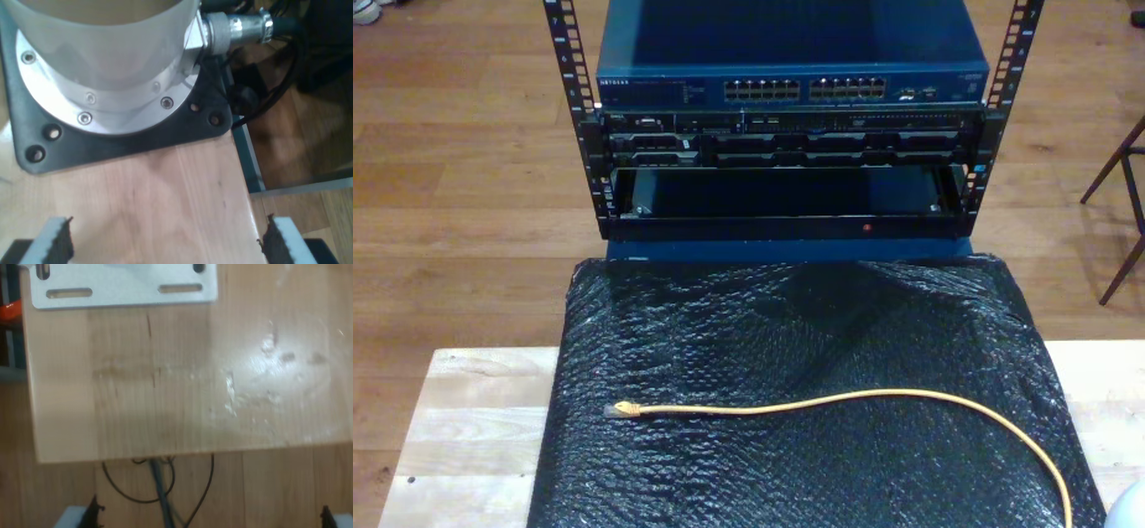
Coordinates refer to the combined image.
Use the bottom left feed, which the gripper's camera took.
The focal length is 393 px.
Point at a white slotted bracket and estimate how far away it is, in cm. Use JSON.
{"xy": [124, 286], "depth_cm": 26.8}
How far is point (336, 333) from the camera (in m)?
0.293
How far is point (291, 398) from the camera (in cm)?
29.6
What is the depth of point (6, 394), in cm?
107.8
